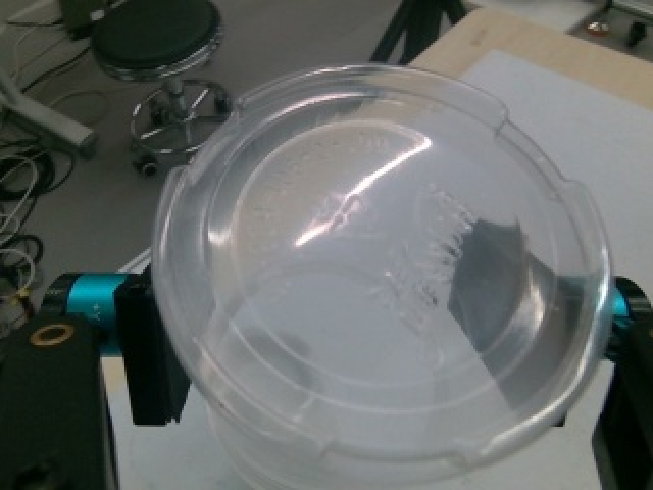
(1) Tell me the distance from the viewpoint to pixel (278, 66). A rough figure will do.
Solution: Approx. 1.6 m
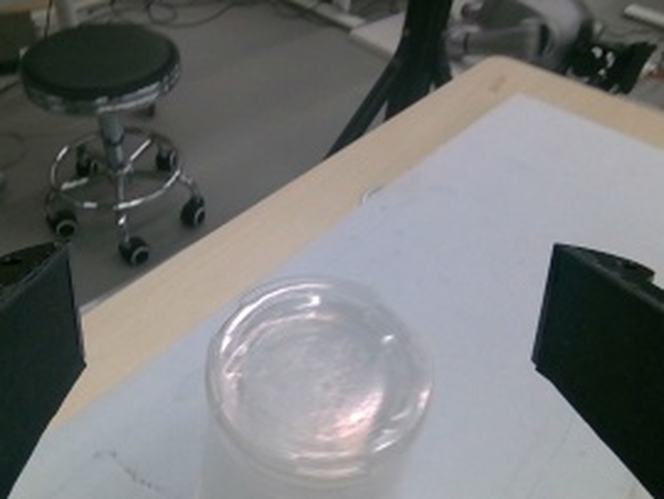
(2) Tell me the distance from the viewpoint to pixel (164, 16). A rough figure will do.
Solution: Approx. 2.1 m
